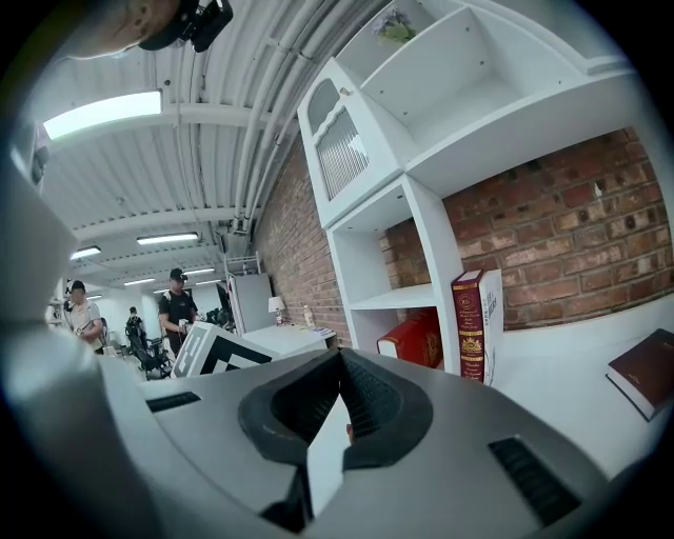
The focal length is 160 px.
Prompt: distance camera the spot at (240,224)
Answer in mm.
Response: Depth: 2670 mm.

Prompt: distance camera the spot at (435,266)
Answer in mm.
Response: Depth: 252 mm.

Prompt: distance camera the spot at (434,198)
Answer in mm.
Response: Depth: 351 mm.

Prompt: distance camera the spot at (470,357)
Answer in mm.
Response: Depth: 246 mm.

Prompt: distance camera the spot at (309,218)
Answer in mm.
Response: Depth: 1204 mm.

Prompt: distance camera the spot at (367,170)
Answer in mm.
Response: Depth: 319 mm.

